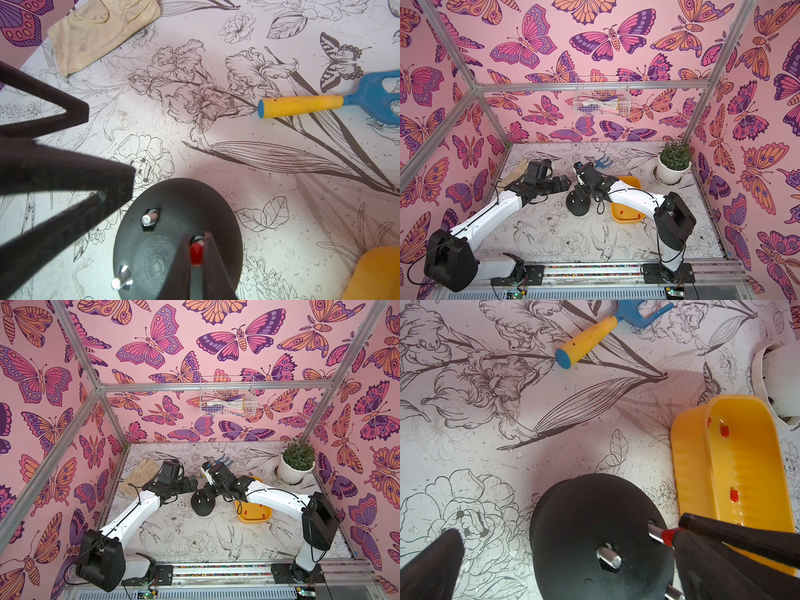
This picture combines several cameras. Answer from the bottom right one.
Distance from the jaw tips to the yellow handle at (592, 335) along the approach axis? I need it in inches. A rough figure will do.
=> 9
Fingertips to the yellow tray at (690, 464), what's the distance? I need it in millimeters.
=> 252
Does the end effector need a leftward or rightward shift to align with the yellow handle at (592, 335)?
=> right
